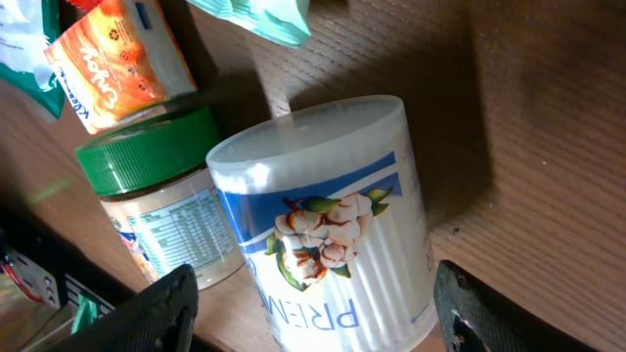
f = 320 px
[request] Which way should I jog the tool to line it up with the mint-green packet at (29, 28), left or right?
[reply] left
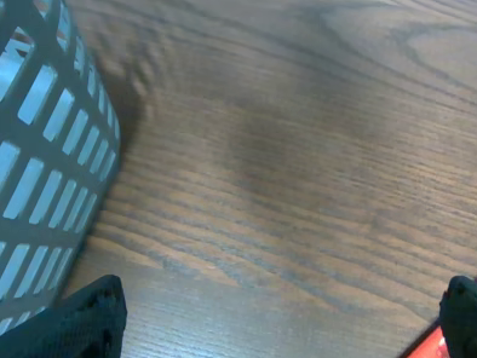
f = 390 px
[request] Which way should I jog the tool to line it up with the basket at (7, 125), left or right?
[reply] left
